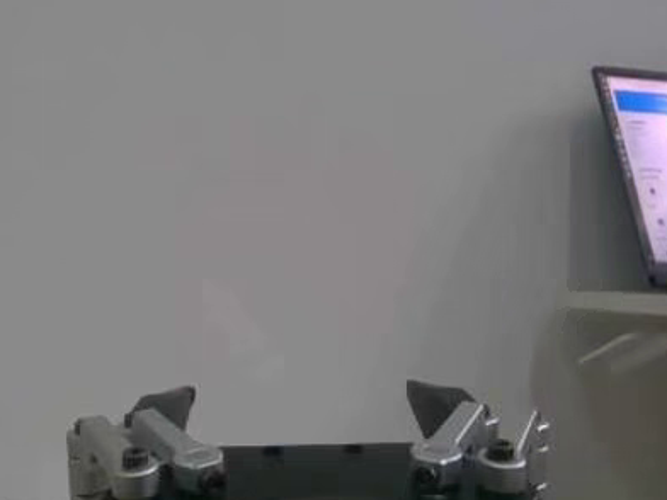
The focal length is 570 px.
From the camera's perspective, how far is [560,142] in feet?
2.280

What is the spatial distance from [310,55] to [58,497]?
0.512m

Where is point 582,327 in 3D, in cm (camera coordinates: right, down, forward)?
(29.4, 9.2, 68.7)

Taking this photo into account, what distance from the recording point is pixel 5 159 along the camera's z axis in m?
0.513

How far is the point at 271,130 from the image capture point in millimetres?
589

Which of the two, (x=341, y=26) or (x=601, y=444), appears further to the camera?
(x=601, y=444)

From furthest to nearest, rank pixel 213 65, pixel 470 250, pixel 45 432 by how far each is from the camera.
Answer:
pixel 470 250
pixel 213 65
pixel 45 432

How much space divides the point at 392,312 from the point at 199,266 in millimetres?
214

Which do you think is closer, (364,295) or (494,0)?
(364,295)

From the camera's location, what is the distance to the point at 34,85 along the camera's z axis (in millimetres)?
521

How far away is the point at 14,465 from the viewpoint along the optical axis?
1.657 feet

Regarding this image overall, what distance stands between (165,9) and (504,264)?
0.457m

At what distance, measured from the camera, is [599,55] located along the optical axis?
72.0 centimetres

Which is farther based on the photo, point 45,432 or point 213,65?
point 213,65

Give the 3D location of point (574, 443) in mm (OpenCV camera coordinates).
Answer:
(285, 230, 682)

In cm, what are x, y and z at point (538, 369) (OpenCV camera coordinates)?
(23.8, 14.0, 67.1)

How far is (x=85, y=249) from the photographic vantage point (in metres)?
0.532

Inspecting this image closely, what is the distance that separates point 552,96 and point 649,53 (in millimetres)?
159

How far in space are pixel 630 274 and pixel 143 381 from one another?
58.5 centimetres

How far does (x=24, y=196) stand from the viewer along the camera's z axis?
20.34 inches

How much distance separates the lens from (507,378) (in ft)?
2.163

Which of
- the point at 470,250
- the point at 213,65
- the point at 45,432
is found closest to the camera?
the point at 45,432

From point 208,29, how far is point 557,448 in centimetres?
61.1
